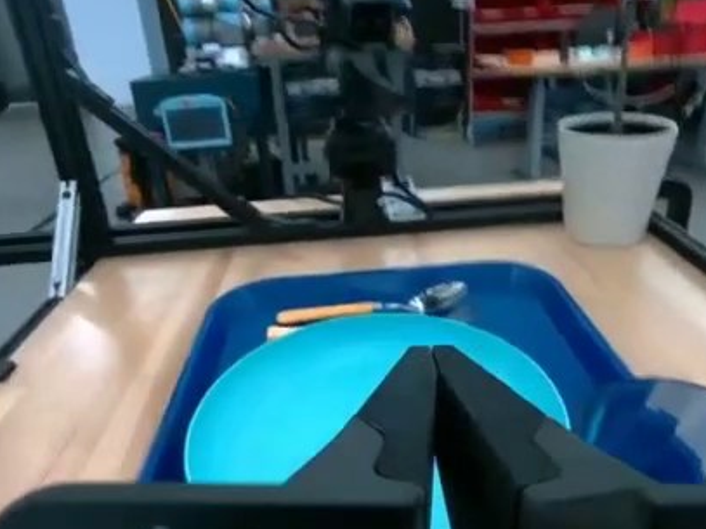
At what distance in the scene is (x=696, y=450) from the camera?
251 millimetres

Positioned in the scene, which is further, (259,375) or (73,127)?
(73,127)

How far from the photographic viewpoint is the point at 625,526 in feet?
0.124

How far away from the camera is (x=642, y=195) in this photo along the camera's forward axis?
2.069 ft

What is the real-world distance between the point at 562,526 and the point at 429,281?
554 millimetres

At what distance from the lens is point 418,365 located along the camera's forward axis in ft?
0.305

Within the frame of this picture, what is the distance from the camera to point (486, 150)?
436.7 centimetres

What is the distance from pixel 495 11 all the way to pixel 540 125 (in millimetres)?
992

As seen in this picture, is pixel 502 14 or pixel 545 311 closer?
pixel 545 311

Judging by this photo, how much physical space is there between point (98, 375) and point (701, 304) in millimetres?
578

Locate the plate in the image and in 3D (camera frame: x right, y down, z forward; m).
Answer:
[335, 401], at (-0.013, 0.105, 0.428)

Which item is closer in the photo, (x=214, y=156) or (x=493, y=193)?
(x=493, y=193)

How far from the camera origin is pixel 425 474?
0.060 metres

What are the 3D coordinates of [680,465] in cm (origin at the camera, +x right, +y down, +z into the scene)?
(15.4, 9.5, 25.5)

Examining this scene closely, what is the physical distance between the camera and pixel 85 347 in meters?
0.566

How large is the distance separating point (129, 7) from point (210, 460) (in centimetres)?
507.9

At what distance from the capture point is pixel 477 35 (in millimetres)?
4000

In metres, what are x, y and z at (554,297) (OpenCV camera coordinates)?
(0.196, 0.032, 0.539)
